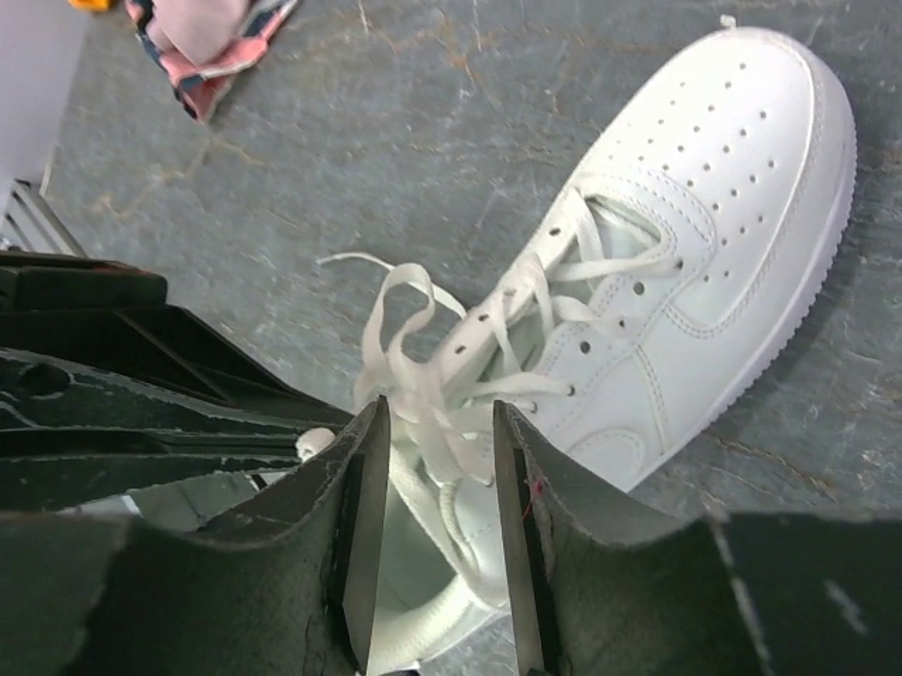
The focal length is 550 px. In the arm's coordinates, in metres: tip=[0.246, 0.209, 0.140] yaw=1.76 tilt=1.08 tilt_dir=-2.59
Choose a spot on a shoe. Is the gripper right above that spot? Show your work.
Shoe: pixel (674, 264)
Where the gripper would land: (481, 413)
Error right in the image ≈ 0.051 m
Error up in the image ≈ 0.045 m
Image right, in the arm's axes = (cos(yaw), sin(yaw)) = (cos(1.76), sin(1.76)) = (-0.188, 0.982)
Image up, in the arm's axes = (-sin(yaw), cos(yaw)) = (-0.982, -0.188)
Move = error right × image right + error up × image up = 0.051 × (-0.188, 0.982) + 0.045 × (-0.982, -0.188) = (-0.054, 0.042) m
New position = tip + move = (0.246, 0.209) + (-0.054, 0.042) = (0.192, 0.251) m
Distance to move = √((-0.054)² + 0.042²) = 0.068 m
Lined up (within 0.02 m)? 0.068 ≥ 0.02, so no
